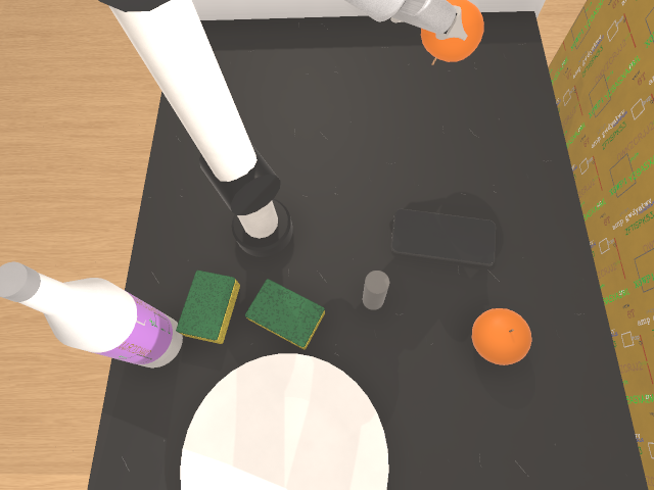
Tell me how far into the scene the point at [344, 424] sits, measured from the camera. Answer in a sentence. It's about 57 centimeters away.
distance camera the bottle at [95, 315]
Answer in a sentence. I'd estimate 43 centimeters.
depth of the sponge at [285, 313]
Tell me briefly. Roughly 62 centimeters.
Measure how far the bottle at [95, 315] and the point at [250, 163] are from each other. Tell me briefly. roughly 22 centimeters
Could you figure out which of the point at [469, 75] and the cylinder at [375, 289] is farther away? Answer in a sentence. The point at [469, 75] is the farther one.
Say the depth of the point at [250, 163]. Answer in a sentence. I'd estimate 49 centimeters.
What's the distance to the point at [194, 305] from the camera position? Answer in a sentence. I'd estimate 61 centimeters.
